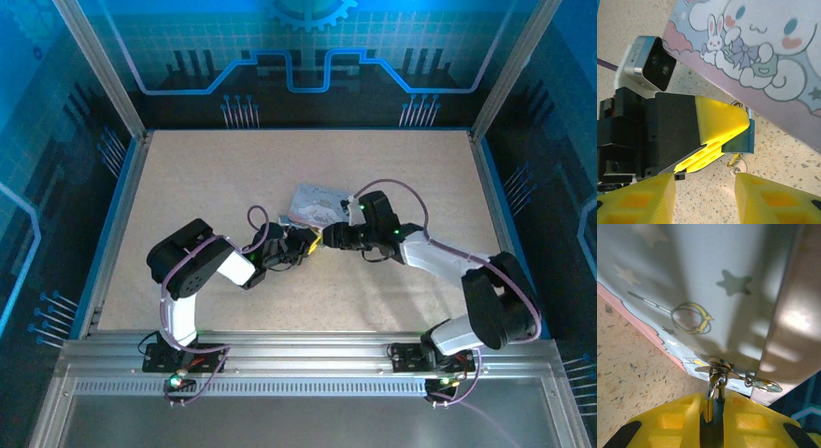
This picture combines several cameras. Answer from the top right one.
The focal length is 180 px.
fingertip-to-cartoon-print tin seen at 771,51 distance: 3 inches
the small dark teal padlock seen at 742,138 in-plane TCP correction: Right by 1 inch, then up by 0 inches
